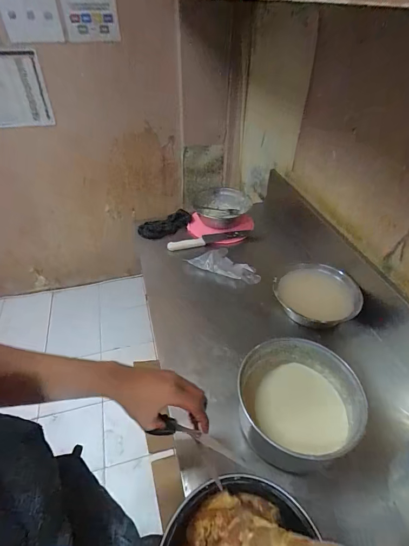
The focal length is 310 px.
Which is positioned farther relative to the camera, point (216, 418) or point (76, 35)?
point (76, 35)

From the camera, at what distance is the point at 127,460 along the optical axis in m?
1.375

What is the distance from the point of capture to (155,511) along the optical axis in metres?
1.237

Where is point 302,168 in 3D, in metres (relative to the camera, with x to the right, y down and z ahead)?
(0.335, -0.358, 1.053)

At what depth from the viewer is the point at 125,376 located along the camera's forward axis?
462 millimetres

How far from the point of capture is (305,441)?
57.0 centimetres

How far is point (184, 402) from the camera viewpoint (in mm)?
457

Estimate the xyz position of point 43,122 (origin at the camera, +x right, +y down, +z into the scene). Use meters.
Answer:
(-0.807, -0.750, 1.541)

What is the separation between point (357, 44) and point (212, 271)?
0.665m

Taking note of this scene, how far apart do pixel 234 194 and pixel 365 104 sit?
610 millimetres

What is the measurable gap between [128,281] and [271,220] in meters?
1.344

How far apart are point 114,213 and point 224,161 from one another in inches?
28.80

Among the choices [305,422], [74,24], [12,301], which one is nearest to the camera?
[305,422]

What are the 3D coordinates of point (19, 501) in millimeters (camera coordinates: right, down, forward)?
(-155, 191, 258)

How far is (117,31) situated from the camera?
1329mm

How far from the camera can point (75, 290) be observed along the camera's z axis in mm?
2316

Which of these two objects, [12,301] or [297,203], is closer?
[297,203]

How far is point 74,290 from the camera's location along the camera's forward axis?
7.611 ft

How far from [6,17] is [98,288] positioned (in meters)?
1.577

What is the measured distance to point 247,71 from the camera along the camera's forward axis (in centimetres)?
111.9

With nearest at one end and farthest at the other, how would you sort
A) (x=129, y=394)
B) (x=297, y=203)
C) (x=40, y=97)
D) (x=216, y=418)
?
(x=129, y=394)
(x=216, y=418)
(x=297, y=203)
(x=40, y=97)

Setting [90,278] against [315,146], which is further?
[90,278]

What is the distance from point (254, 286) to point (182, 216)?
0.440 m
